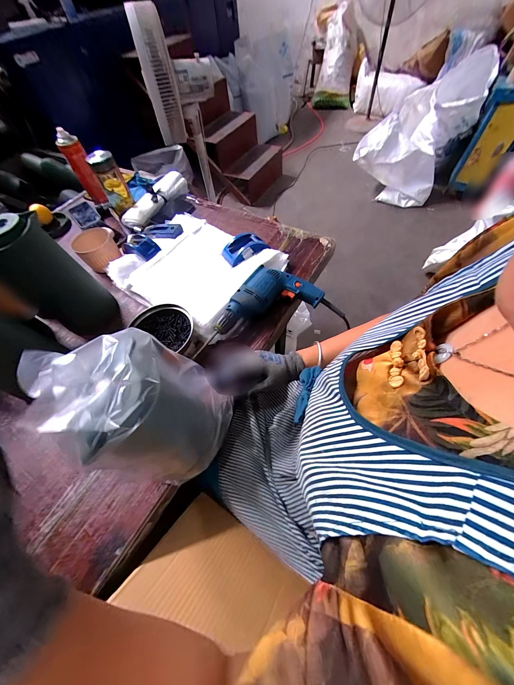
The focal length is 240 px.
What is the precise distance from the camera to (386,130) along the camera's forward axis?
162.6 centimetres

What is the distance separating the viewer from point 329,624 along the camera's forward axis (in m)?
0.141

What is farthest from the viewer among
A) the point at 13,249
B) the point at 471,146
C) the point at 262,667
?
the point at 471,146

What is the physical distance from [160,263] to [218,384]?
45.7 cm

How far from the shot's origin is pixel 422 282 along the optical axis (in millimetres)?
1489

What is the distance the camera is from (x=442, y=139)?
1.663 m

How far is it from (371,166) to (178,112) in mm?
1337

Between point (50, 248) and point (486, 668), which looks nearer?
point (486, 668)

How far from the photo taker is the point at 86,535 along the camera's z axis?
1.308 ft

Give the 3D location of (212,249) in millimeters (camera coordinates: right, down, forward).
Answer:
(-135, -280, 732)

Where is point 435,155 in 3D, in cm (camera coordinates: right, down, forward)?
(126.3, -133.0, 172.3)

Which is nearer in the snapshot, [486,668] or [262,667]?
[486,668]

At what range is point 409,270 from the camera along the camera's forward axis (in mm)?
1536

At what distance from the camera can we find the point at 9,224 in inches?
17.74

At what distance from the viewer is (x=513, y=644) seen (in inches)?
3.27

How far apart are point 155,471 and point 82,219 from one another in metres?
0.976

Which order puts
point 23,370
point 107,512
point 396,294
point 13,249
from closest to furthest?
point 23,370 → point 107,512 → point 13,249 → point 396,294

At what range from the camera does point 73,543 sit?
395 millimetres

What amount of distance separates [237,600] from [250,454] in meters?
0.215

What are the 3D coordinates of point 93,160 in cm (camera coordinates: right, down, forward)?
(-50.0, -55.7, 74.3)

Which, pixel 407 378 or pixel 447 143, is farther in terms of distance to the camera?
pixel 447 143

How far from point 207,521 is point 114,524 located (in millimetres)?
165

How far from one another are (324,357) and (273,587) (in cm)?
40.1
